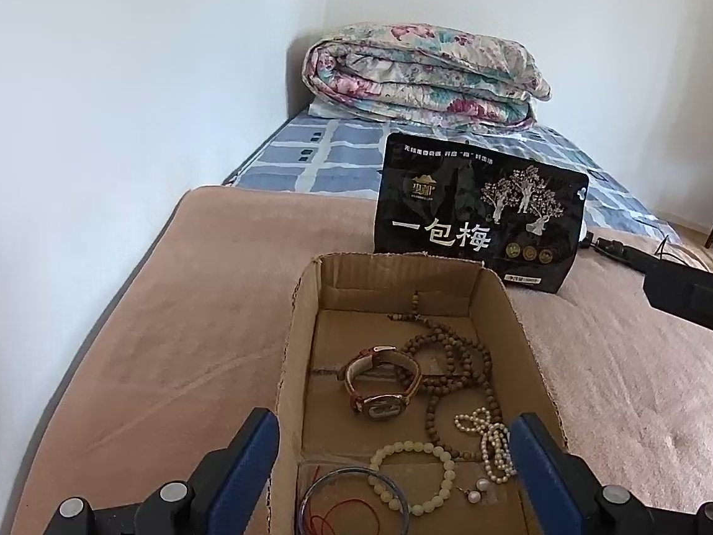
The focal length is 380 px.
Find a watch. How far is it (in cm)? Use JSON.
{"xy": [380, 407], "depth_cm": 27.5}
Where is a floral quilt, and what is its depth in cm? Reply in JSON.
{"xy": [418, 74], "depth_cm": 95.3}
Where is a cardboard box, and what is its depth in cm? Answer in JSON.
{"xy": [345, 298], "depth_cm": 36.5}
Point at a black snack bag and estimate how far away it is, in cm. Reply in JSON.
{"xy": [452, 200], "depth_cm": 40.1}
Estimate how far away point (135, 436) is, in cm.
24.0
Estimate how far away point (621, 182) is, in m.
1.631
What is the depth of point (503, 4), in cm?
111.8
